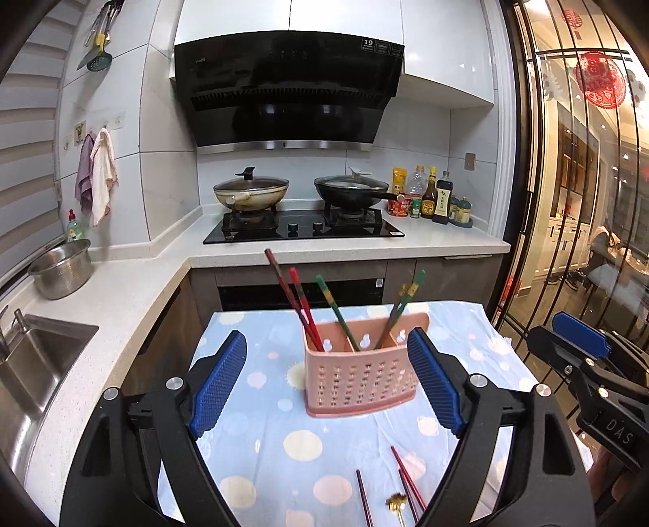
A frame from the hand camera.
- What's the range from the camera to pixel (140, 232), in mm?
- 661 millimetres
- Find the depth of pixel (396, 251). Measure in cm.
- 83.5 centimetres
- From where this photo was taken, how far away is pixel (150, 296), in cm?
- 49.9 centimetres
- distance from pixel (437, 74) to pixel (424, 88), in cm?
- 14.6 centimetres
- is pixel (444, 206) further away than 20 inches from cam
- yes
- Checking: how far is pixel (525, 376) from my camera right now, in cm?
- 35.8 centimetres
